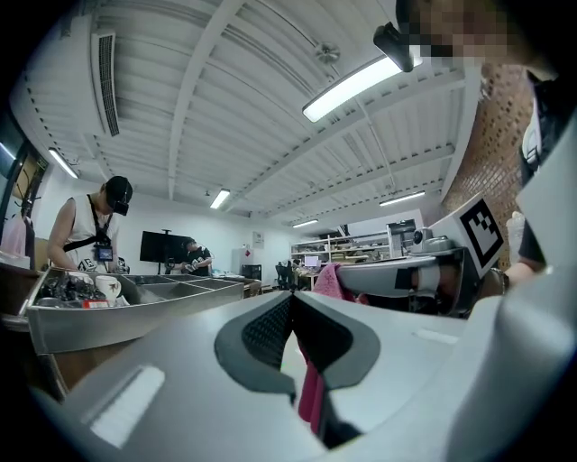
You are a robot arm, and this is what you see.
depth to the surface at (232,320) = 0.061 meters.
nearer the camera, the surface at (291,296) or the surface at (207,316) = The surface at (207,316).
d(the surface at (227,312), the surface at (232,320)) = 0.010 meters.
lens-to-surface at (332,305) distance = 0.078 meters.
